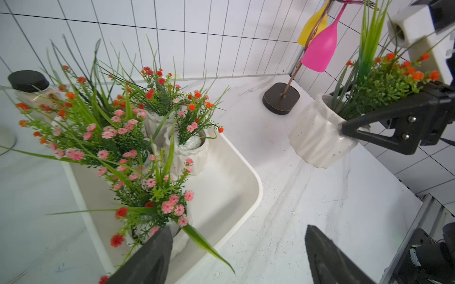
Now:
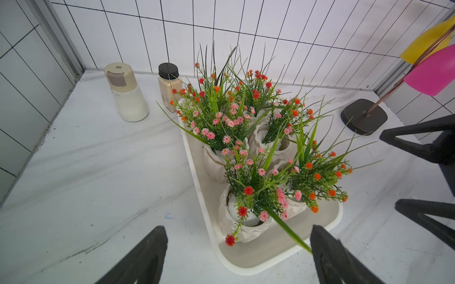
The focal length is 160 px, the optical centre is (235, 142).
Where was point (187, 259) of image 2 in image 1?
out of view
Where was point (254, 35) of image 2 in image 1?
[156, 29]
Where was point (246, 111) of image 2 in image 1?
[137, 115]
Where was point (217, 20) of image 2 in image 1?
[101, 13]
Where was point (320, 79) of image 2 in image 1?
[241, 69]
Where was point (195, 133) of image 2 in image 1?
[58, 156]
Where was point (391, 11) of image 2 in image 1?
[282, 1]
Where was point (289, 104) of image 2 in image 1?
[193, 98]
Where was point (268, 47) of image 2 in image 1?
[177, 41]
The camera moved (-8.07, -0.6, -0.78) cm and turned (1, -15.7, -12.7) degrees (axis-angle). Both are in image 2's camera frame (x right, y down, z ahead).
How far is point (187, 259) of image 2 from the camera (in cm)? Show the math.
In image 1: out of view, so can't triangulate
Depth ≈ 25.5 cm
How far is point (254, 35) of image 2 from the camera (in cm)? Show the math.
In image 1: (156, 29)
Lens distortion: small, but non-square pixels can throw off triangulation
Depth ≈ 49.7 cm
